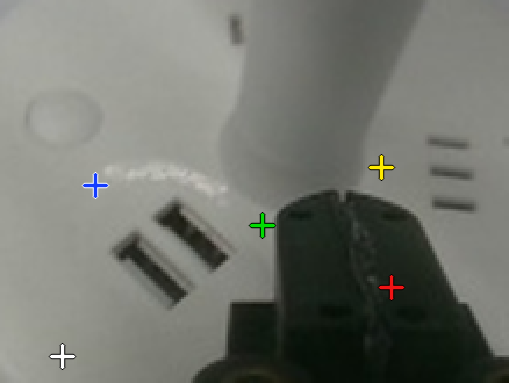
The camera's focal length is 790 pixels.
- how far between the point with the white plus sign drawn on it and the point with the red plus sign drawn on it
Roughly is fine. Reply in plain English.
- Approximately 5 cm.
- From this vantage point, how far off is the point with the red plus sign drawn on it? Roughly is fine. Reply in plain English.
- It's 8 cm away.
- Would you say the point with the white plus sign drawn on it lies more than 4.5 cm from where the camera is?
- yes
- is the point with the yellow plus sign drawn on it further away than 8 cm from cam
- yes
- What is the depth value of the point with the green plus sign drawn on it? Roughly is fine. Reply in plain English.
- Roughly 12 cm from the viewpoint.
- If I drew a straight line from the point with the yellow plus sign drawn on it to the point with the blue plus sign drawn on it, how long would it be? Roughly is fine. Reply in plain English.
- Approximately 5 cm.
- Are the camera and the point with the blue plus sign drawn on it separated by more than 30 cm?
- no
